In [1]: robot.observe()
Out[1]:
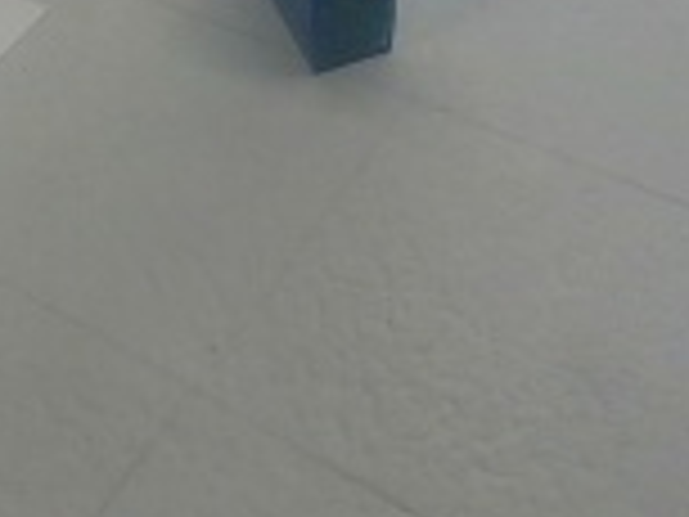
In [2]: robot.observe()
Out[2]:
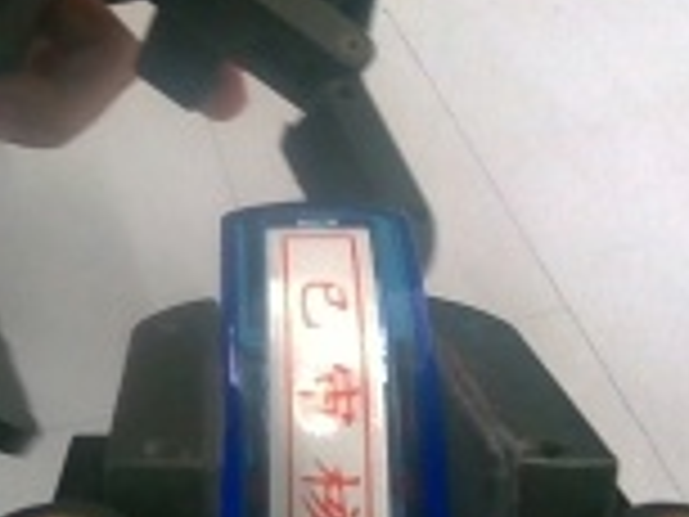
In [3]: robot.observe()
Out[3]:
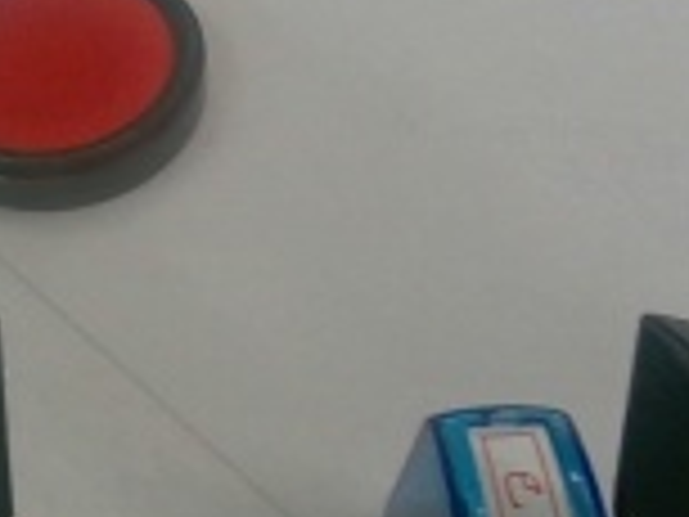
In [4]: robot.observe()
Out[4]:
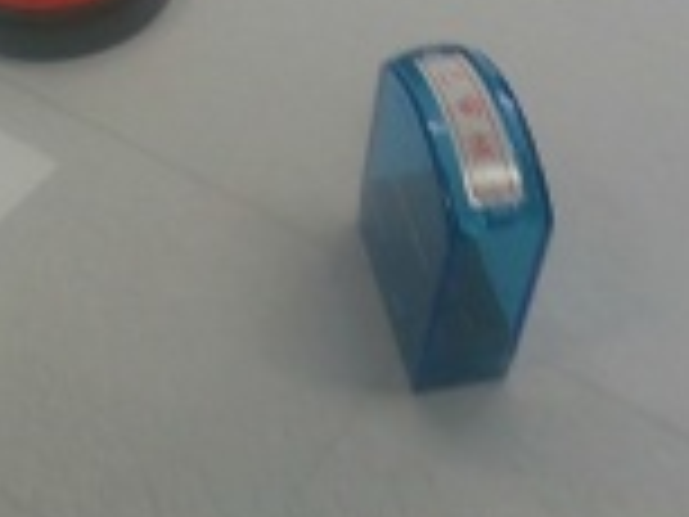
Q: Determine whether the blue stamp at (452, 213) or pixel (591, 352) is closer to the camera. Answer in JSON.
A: {"result": "blue stamp at (452, 213)"}
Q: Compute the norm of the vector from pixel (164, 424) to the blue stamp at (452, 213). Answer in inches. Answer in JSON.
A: {"result_in": 3}
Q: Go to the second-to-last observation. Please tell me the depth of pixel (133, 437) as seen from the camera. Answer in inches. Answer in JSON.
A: {"result_in": 7}
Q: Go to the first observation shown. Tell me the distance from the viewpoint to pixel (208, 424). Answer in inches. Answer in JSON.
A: {"result_in": 8}
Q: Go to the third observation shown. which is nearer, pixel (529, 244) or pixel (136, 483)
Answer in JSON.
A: {"result": "pixel (136, 483)"}
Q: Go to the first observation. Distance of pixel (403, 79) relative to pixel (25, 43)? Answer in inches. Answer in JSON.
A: {"result_in": 4}
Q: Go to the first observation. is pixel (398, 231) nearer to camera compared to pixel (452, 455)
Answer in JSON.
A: {"result": false}
